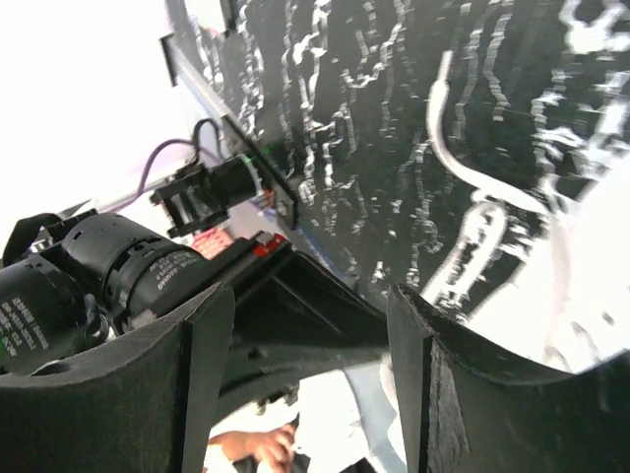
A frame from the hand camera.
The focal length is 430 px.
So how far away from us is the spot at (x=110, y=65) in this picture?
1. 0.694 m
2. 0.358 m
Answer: 1
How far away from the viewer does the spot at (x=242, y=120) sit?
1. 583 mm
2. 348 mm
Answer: 1
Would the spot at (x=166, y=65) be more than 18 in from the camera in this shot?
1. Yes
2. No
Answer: 1
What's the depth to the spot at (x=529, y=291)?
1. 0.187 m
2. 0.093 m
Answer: 1
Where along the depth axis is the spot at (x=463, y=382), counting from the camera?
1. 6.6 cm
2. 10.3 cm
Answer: 1
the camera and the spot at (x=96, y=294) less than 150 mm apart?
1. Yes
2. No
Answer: 2
